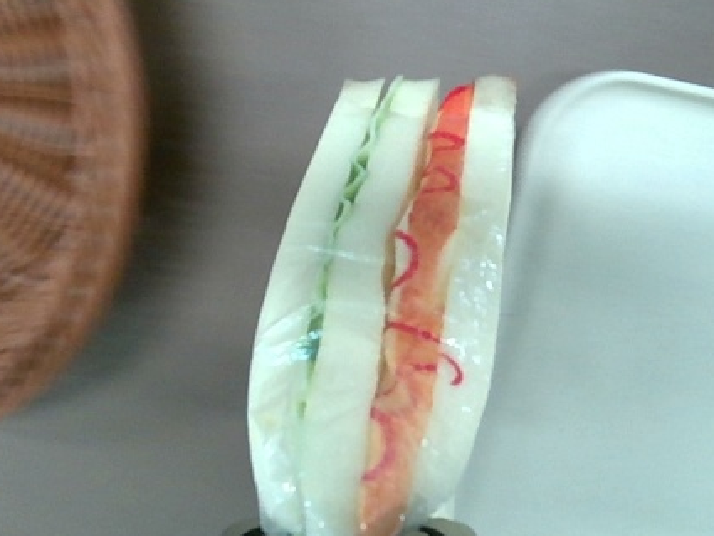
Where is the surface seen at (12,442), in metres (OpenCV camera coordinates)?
(-0.171, 0.087, 0.336)

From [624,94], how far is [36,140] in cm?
23.2

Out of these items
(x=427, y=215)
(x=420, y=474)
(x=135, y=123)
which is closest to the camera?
(x=420, y=474)

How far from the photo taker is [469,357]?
4.83 inches

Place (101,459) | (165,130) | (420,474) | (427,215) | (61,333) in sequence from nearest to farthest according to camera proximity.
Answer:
(420,474)
(427,215)
(61,333)
(165,130)
(101,459)

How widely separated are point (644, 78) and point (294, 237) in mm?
160

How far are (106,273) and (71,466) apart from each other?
14.7 cm

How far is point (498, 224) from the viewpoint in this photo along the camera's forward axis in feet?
0.45

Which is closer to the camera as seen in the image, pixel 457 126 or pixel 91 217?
pixel 457 126

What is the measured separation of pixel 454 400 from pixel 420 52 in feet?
0.55

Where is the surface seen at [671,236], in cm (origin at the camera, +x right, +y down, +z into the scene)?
(12.3, -1.3, 24.5)

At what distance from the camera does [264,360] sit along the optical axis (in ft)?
0.42

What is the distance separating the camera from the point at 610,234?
250mm

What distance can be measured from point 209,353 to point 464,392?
0.20 metres

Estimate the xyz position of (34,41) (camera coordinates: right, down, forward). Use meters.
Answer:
(-0.123, -0.087, 0.262)

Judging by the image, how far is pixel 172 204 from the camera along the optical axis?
0.930 feet

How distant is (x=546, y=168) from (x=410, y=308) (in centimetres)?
14.5

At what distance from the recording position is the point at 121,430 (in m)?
0.32

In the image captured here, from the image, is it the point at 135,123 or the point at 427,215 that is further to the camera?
the point at 135,123

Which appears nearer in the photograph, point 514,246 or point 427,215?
point 427,215

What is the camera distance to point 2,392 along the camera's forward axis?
25.8 cm

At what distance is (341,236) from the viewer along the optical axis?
5.47 inches

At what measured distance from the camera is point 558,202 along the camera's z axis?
0.25 meters
